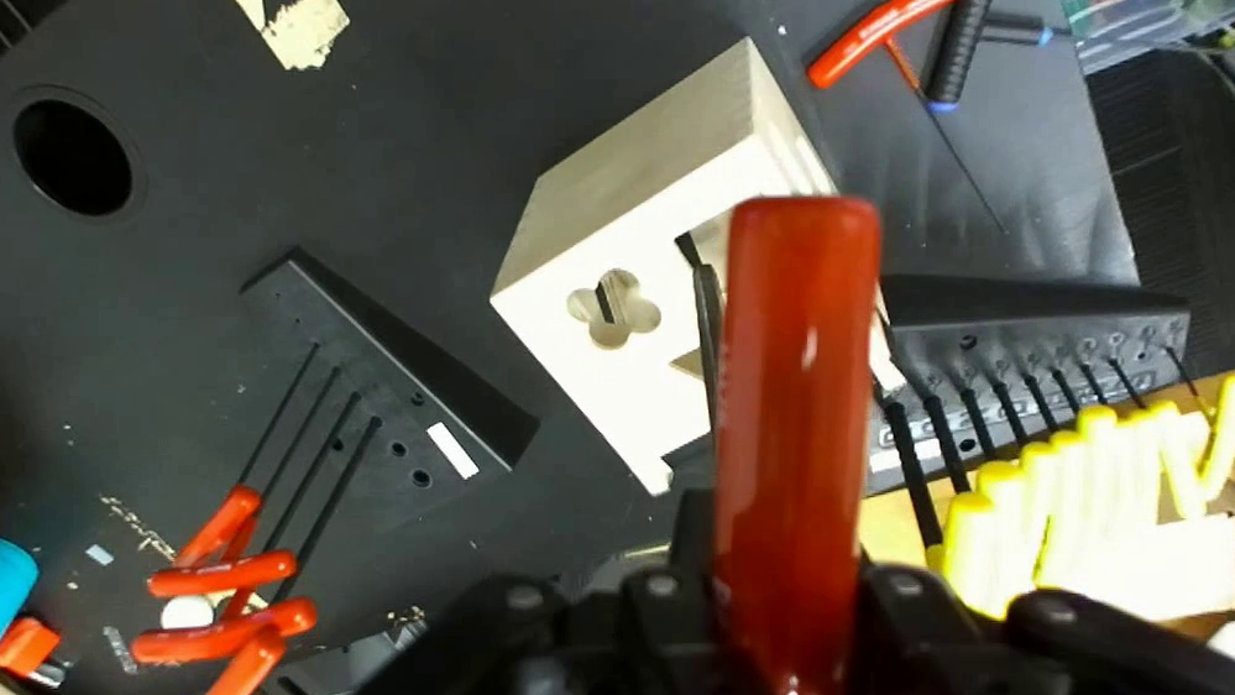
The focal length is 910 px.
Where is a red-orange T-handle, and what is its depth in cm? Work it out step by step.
Location: (806, 239)
Opposite edges: (717, 463), (863, 473)
Span in the image = sqrt((863 - 717)^2 + (473 - 463)^2) = 146 px
Physical span: about 2.0 cm
Distance = focal length * physical span / span in the image = 910 * 2.0 / 146 = 12.5 cm
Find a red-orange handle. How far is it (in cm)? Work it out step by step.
Location: (268, 567)
Opposite edges: (149, 588), (296, 563)
Span in the image = sqrt((296 - 149)^2 + (588 - 563)^2) = 149 px
Physical span: about 7.8 cm
Distance = focal length * physical span / span in the image = 910 * 7.8 / 149 = 47.6 cm
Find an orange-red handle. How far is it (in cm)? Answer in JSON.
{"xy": [262, 651], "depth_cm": 41.3}
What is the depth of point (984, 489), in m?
0.40
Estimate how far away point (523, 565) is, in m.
0.73
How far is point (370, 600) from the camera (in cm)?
77.8
